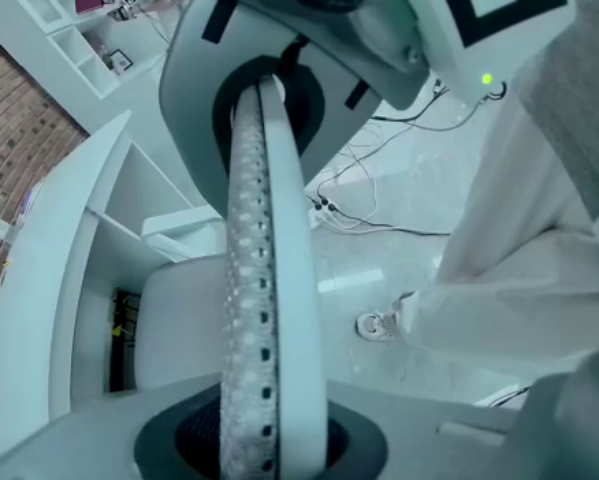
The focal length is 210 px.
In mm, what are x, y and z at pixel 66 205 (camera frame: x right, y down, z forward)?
(-536, -106, 299)

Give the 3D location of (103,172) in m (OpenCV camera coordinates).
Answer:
(-0.487, -0.195, 0.377)

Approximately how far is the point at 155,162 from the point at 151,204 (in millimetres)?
729

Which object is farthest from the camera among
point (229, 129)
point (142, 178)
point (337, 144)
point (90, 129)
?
point (90, 129)

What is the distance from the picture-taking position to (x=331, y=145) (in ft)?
0.359

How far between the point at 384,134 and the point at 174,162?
1430 millimetres

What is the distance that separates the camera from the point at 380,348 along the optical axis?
74.0cm

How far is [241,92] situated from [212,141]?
0.141ft

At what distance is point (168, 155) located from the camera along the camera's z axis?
4.030 feet

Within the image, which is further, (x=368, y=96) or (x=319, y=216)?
(x=319, y=216)

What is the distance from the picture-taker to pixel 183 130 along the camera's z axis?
76 millimetres

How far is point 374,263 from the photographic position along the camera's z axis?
91.1 cm

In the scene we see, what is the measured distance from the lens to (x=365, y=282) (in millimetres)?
875

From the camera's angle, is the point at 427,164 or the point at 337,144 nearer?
the point at 337,144

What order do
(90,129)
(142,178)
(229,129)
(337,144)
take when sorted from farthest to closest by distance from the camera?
(90,129) > (142,178) > (337,144) > (229,129)

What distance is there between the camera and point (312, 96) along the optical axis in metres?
0.095

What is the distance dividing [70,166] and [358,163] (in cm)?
131.5

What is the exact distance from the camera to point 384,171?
1.138 meters

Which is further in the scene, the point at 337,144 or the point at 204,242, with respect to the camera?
the point at 204,242

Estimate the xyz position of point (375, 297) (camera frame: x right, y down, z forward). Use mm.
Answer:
(322, 231, 842)

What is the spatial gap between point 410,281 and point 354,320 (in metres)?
0.302

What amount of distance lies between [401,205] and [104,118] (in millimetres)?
1740

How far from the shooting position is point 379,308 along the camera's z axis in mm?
819
